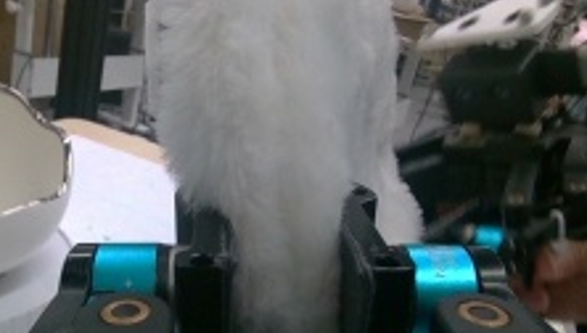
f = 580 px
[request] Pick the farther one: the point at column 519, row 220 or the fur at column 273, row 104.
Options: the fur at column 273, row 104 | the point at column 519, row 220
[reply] the point at column 519, row 220
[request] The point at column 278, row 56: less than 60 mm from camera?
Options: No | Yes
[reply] No
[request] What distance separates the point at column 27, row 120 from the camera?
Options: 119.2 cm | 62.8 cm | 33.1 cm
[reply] 33.1 cm
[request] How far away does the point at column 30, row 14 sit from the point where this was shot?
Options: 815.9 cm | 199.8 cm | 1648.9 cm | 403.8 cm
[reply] 199.8 cm
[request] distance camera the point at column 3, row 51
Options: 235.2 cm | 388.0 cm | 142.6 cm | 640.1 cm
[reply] 235.2 cm
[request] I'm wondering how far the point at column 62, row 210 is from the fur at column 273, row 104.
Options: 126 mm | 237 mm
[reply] 237 mm
